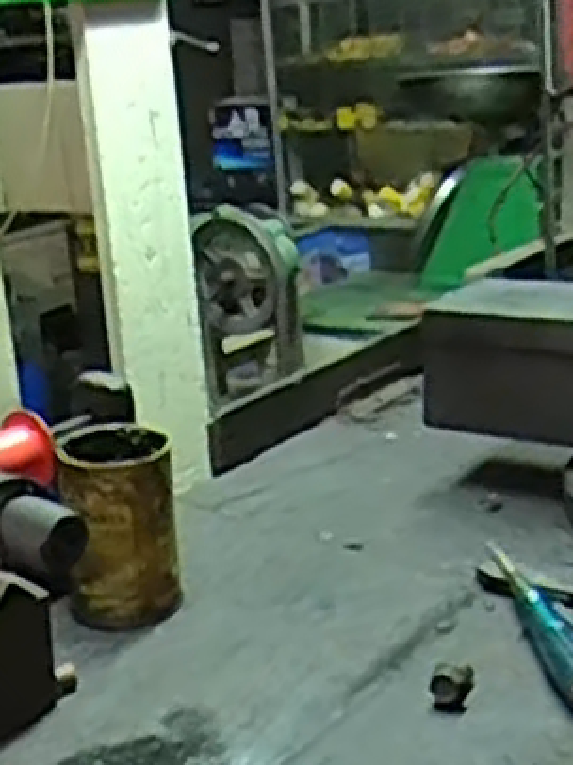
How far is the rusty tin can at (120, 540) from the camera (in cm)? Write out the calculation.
Edge pixels: (111, 423), (128, 631)
Real size: about 13.8 cm
Apparent size = sqrt((128 - 111)^2 + (631 - 423)^2) = 209 px
Focal length: about 1230 px
Distance = focal length * real size / apparent size = 1230 * 13.8 / 209 = 81.2 cm
